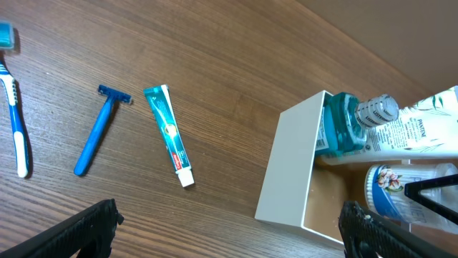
**Suppose the right side of the image were blacked out. Would the teal laminate toothpaste tube be hidden?**
No.

**Does the teal laminate toothpaste tube come before or after the image centre in a right-to-left scan?**
After.

